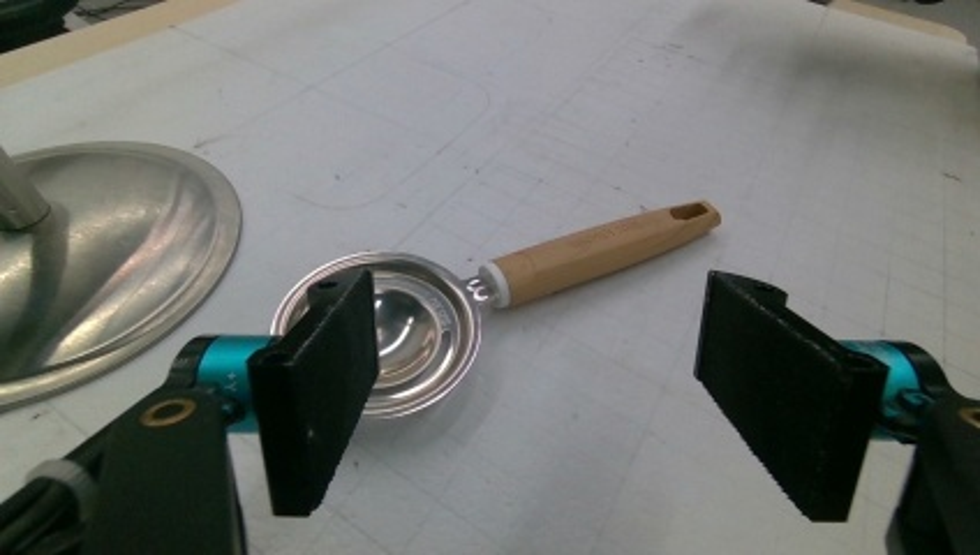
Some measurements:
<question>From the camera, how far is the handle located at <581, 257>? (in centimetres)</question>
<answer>20.5 centimetres</answer>
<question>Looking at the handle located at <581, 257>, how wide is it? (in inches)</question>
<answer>0.8 inches</answer>
